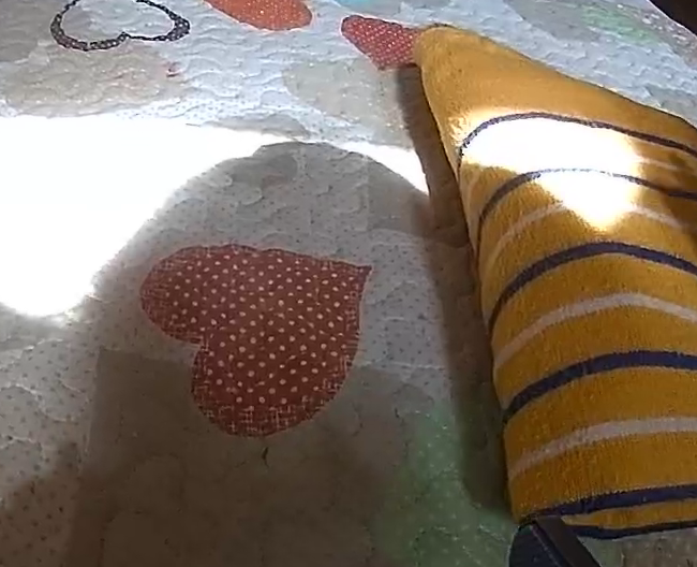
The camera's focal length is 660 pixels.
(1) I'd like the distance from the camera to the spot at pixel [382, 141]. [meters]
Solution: roughly 0.364 meters
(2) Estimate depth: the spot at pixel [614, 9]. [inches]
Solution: roughly 26.7 inches
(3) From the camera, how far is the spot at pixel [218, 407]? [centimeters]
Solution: roughly 21.8 centimeters
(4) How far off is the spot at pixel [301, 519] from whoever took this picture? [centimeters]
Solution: roughly 19.2 centimeters
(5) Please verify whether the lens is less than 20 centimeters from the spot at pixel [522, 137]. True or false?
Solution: false
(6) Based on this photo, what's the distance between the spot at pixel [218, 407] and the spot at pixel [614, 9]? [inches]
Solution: roughly 27.1 inches
